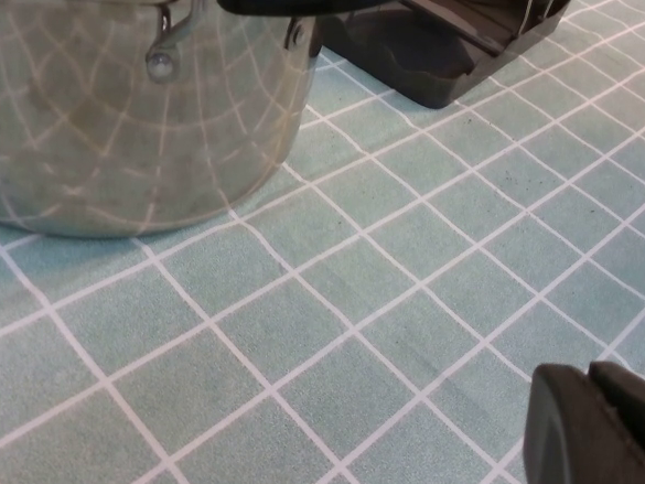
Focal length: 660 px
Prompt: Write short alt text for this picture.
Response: Metal pot on a green grid-patterned surface

Prompt: Of the tabletop @ (390, 301) and the spot at (70, 471), is the latter farther from the camera? Answer yes or no.
Response: No.

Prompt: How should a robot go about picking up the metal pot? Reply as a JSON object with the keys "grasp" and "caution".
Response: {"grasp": "hold it by its handles, ideally with two arms", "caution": "keep it level in case there is something inside, and don't squeeze the smooth curved side"}

Prompt: The spot at (620, 27) is how far from the camera?
Response: About 0.601 m from the camera.

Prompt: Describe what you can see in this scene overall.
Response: A shiny metal pot with a dark handle stands on a pale green surface patterned with a grid of white lines. Behind it is a black object that looks like a tray or rack, and a dark gripper tip shows in the bottom right corner. Most of the surface in front of the pot is empty.

